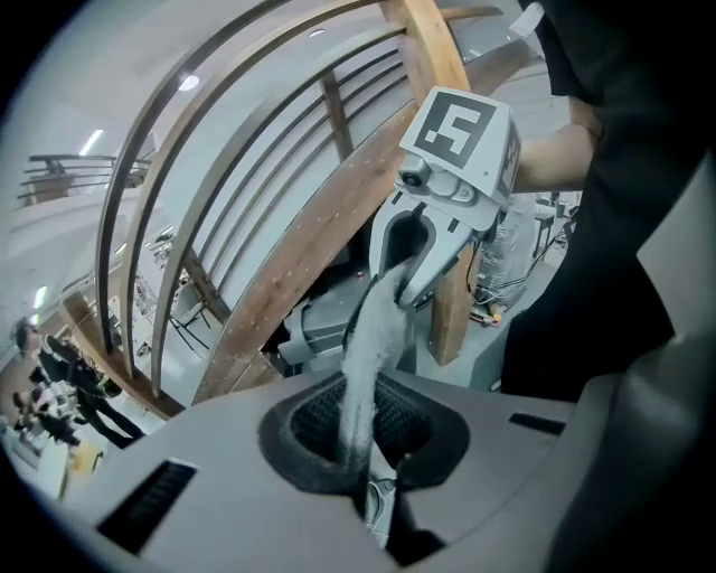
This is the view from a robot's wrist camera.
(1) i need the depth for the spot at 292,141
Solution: Roughly 1.292 metres
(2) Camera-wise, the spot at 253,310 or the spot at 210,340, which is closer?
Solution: The spot at 253,310
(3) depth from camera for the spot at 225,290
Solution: Roughly 1.806 metres
